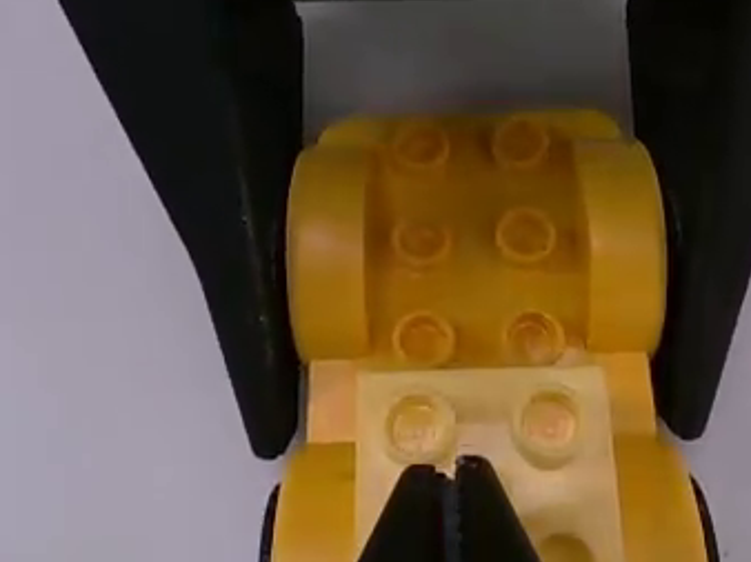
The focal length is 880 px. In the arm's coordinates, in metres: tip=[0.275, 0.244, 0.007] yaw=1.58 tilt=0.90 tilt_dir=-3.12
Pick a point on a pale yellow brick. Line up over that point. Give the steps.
Pale yellow brick: at (594, 427)
Where the gripper would land: (453, 540)
Gap right in the picture ≈ 0.019 m
Gap up in the picture ≈ 0.012 m
Picture right, in the arm's axes = (cos(yaw), sin(yaw)) = (cos(1.58), sin(1.58)) = (-0.009, 1.000)
Picture up, in the arm's axes = (-sin(yaw), cos(yaw)) = (-1.000, -0.009)
Move = gap right × picture right + gap up × picture up = 0.019 × (-0.009, 1.000) + 0.012 × (-1.000, -0.009) = (-0.012, 0.019) m
Target = tip + move = (0.275, 0.244) + (-0.012, 0.019) = (0.263, 0.263) m
Length of the move = √((-0.012)² + 0.019²) = 0.022 m
Lined up before the move (within 0.02 m)? 0.022 ≥ 0.02, so no
